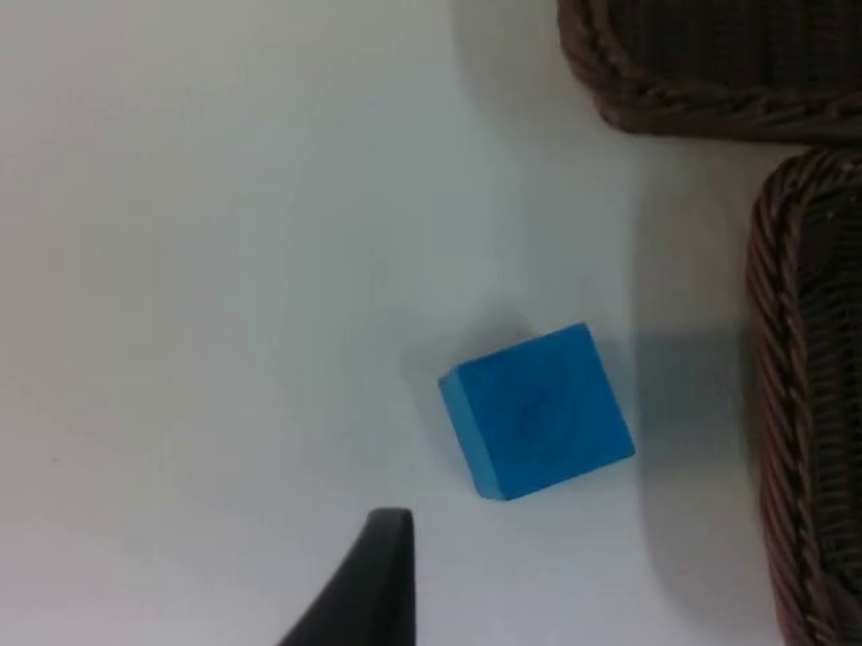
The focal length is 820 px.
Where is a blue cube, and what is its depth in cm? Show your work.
Pixel: (538, 412)
Endpoints: (510, 347), (560, 481)
Size in pixels = √((560 − 510)² + (481 − 347)²) = 143 px
Actual size ≈ 4.8 cm
Depth = focal length × actual size / size in pixels = 820 × 4.8 / 143 = 27.5 cm
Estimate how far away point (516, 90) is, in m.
0.354
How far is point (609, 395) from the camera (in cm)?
28.3
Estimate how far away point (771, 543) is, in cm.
27.1
